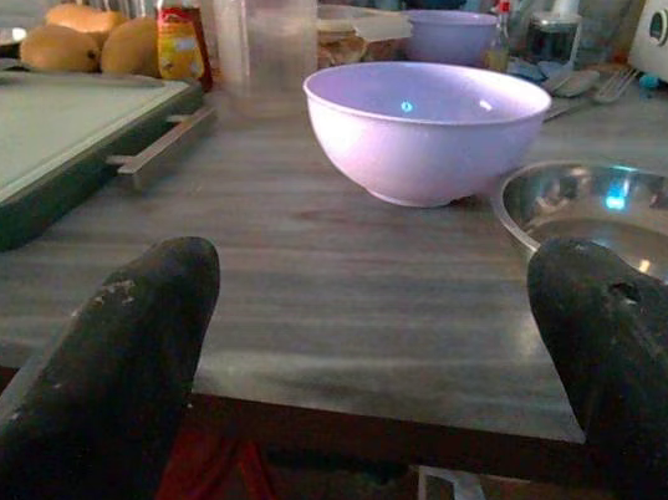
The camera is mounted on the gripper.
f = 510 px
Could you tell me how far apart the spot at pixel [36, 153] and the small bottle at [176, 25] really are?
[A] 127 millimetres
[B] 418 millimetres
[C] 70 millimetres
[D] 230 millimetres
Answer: D
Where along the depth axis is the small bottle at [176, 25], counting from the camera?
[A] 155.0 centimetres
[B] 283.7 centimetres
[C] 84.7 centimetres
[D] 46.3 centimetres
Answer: D
